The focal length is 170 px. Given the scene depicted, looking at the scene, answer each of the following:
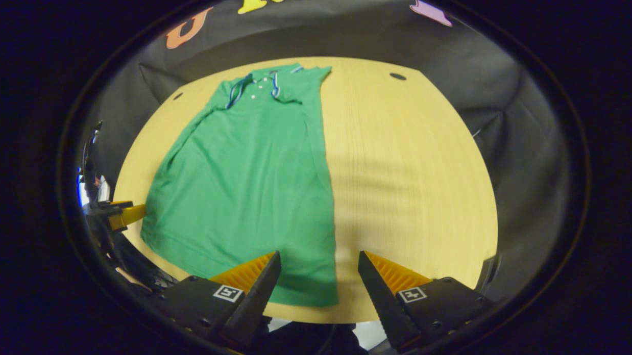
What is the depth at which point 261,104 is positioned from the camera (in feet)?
0.99

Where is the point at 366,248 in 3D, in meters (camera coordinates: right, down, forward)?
(0.059, 0.094, 0.168)

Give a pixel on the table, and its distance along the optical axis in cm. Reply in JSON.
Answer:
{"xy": [412, 174], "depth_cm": 21.2}

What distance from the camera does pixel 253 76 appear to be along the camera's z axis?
37.1 cm

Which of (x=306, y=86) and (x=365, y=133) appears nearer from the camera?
(x=365, y=133)

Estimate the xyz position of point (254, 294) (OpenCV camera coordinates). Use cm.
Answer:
(-3.8, 7.9, 6.9)

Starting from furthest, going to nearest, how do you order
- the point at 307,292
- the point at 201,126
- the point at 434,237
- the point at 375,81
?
the point at 375,81
the point at 201,126
the point at 434,237
the point at 307,292

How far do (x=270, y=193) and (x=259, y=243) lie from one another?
73 millimetres

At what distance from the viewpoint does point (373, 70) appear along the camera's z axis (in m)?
0.39

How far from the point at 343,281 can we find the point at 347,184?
0.14 meters

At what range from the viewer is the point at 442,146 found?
0.24 meters

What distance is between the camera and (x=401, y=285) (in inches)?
2.81

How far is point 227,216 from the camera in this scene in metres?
0.19

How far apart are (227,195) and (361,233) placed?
187mm

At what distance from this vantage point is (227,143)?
25.1 cm

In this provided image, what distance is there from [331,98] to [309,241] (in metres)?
0.30

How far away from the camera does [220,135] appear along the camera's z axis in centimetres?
26.2

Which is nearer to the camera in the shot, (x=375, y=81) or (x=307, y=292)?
(x=307, y=292)
